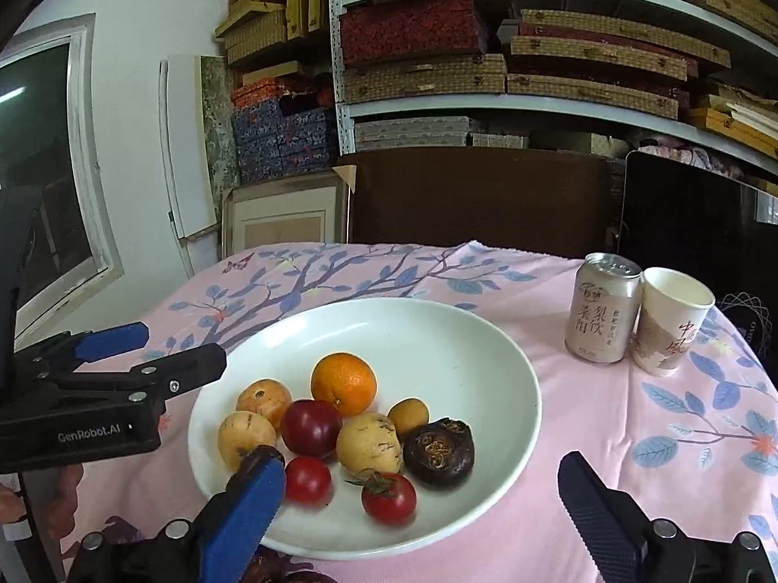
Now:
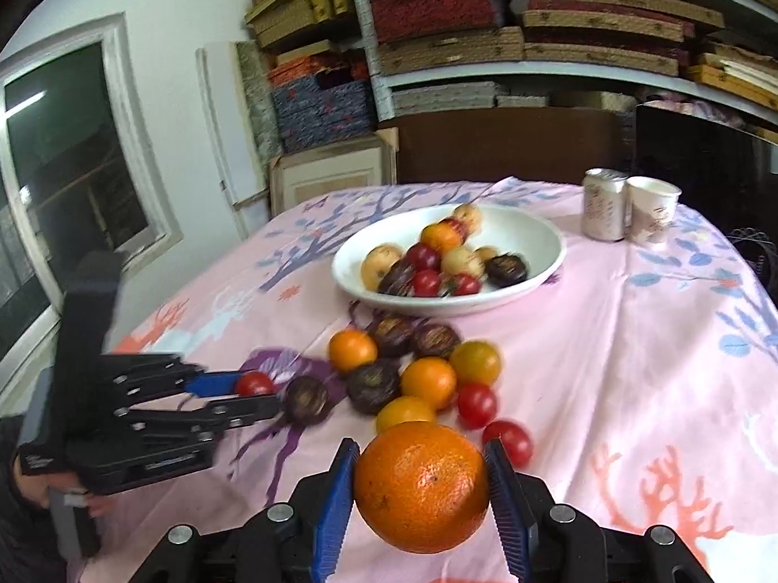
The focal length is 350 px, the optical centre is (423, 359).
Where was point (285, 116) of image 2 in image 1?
[243, 143]
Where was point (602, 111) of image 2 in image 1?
[589, 156]
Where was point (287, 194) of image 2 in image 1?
[237, 232]
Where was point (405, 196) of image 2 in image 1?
[336, 264]
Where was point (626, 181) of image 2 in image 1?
[640, 280]
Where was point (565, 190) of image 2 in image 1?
[543, 265]
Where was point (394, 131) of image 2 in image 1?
[353, 168]
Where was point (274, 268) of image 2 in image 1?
hidden
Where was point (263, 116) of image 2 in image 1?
[221, 142]
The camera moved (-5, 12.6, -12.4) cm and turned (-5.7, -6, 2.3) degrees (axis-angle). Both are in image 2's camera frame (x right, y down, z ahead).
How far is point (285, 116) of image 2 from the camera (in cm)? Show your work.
Match in image 1: (243, 143)
Lens distortion: too large to triangulate
Depth ≈ 127.6 cm
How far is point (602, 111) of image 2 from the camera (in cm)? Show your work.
Match in image 1: (589, 156)
Lens distortion: too large to triangulate
Depth ≈ 80.3 cm
